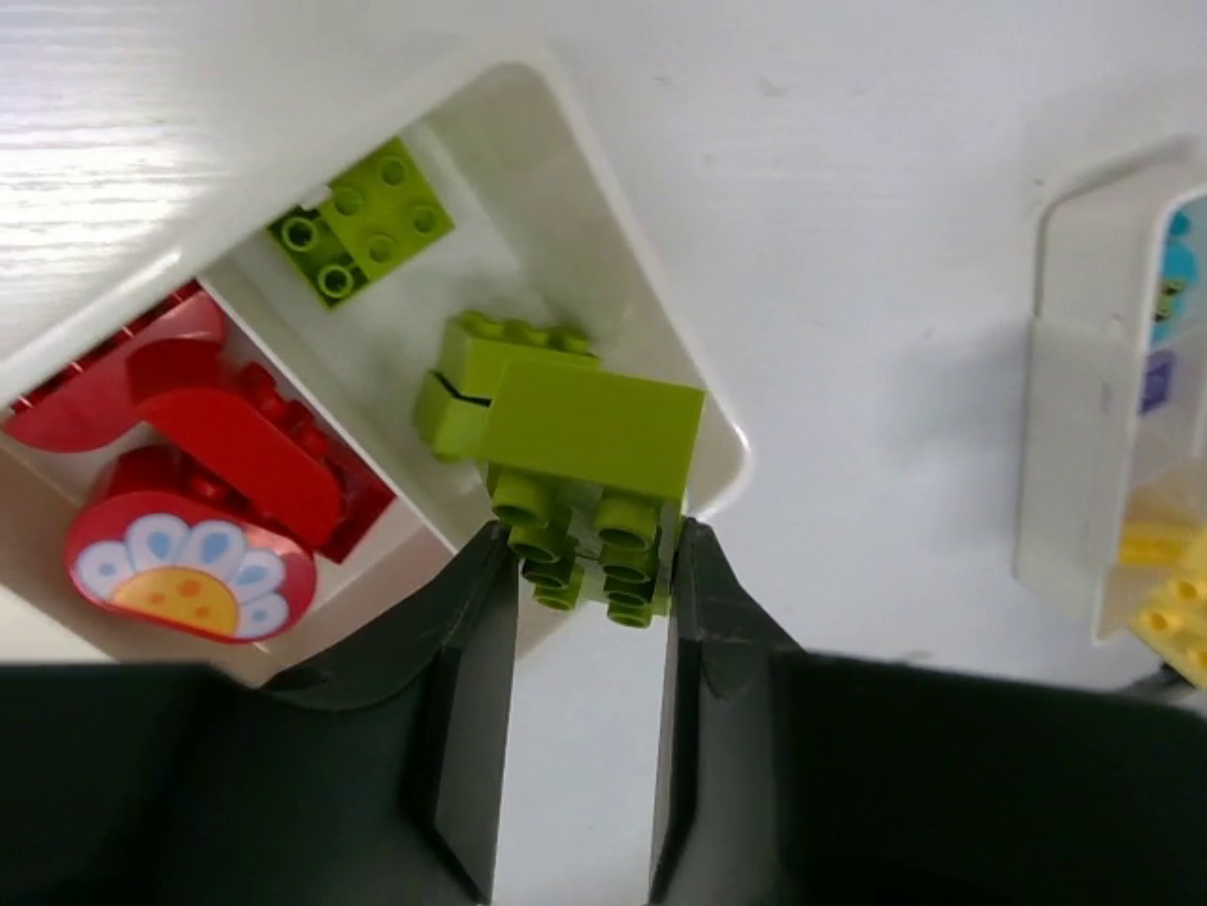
Query: Moving the small green plate located at (363,227) toward the lime green lego located at (576,425): is that a move to the left or to the right in this view?
Result: Right.
Query: In the camera view, which way is the red legos from the lime green lego located at (576,425): left or right?
Result: Left.
Query: For reaching the red legos, does the small green plate located at (363,227) go up or down in the picture?
Result: Down.
Query: The lime green lego located at (576,425) is fixed in place. Closer to the camera or farther from it: which way does the red legos have to go to reach it?
Result: Closer.
Query: Which way does the lime green lego located at (576,425) have to go in the picture to reach the small green plate located at (363,227)? Up or down?
Result: Up.
Query: Is the red legos less wide than 4 centimeters?
Result: Yes.
